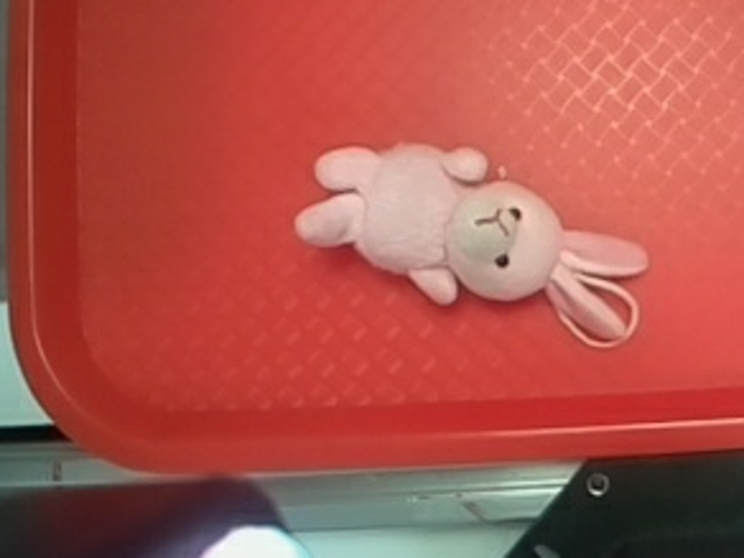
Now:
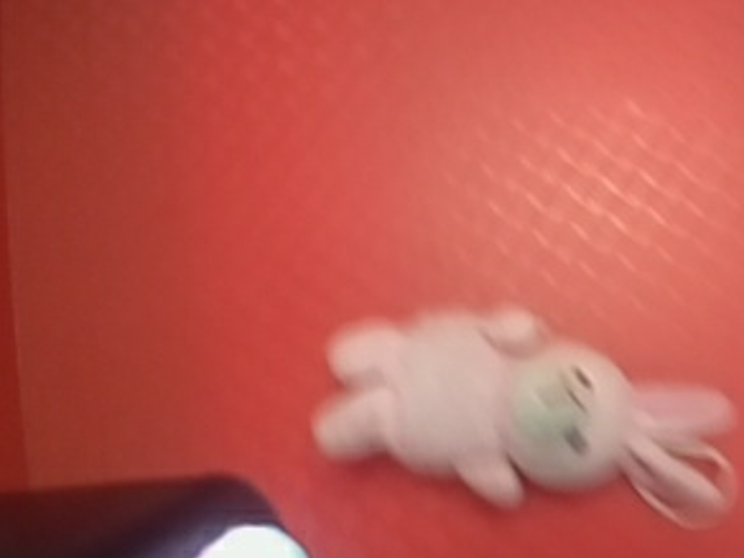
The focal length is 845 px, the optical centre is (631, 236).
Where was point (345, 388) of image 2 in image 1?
[328, 195]
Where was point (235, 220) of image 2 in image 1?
[260, 47]
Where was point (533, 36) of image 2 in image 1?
out of view
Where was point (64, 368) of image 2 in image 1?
[113, 151]
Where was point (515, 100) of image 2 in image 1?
out of view
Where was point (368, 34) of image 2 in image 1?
out of view
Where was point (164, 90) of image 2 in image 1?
out of view
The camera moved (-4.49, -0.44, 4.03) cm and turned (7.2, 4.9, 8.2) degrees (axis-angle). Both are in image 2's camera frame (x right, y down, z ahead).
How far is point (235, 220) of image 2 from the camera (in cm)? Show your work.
Same point in image 1: (260, 47)
Lens distortion: small
Corrected for the turn = (260, 47) rotated by (-7.2, -4.9, -8.2) degrees = (161, 211)
Disparity in x = 161 − 235 = -74 px
Pixels from centre = 161 − 631 = -470 px
Depth = (focal length × move right − pixels from centre × move ahead) ÷ disparity = (845 × (-4.49) − (-470) × 4.03) ÷ (-74) = (-3794.05 − (-1894.1)) ÷ (-74) = -1899.95 ÷ (-74) = 25.7 cm
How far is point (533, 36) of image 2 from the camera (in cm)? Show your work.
Same point in image 1: out of view, so can't triangulate
Depth ≈ 27.0 cm
